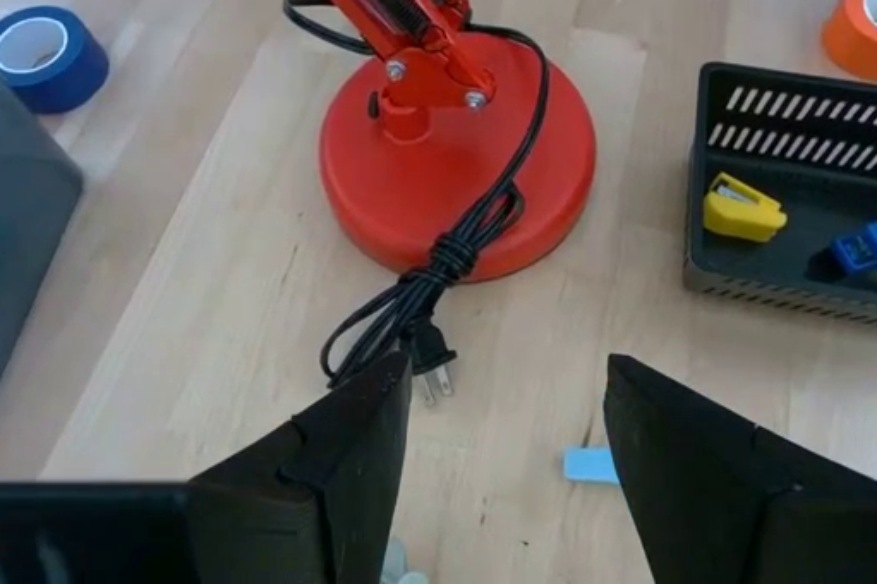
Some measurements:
Operator: Which one is closer to the fingertips here, the black slotted basket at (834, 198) or the blue tape roll?
(A) the black slotted basket
(B) the blue tape roll
Robot: A
